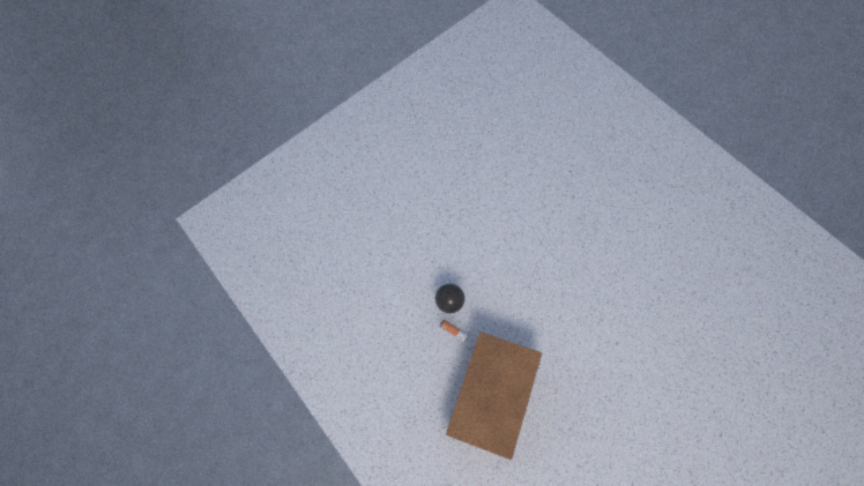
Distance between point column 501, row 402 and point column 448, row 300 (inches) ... 9.3
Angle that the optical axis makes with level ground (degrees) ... 68
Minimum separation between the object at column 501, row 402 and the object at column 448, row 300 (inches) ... 2.8
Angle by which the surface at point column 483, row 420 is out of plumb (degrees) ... 90
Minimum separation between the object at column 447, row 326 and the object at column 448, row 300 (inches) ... 0.6
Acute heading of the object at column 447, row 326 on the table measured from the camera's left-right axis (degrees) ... 33
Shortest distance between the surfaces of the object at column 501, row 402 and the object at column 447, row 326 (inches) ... 0.9
